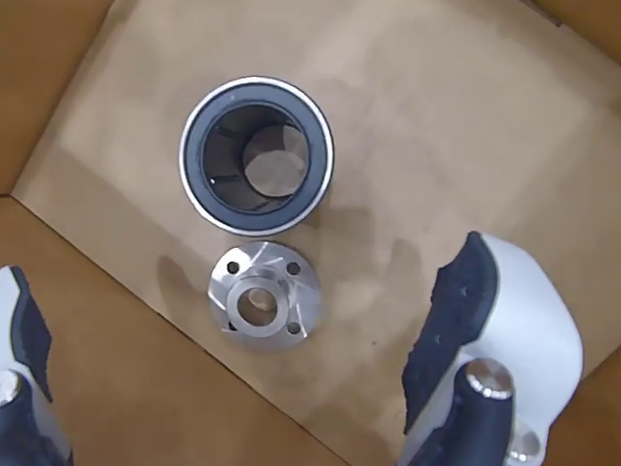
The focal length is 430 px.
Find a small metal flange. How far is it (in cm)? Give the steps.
Pixel: (262, 289)
Edges: (208, 296), (320, 296)
Apparent size = 320 − 208 = 112 px
True size ≈ 5.5 cm
Depth = focal length × true size ÷ apparent size = 430 × 5.5 ÷ 112 = 21.1 cm
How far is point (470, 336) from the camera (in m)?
0.08
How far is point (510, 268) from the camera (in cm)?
8.4
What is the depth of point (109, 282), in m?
0.23
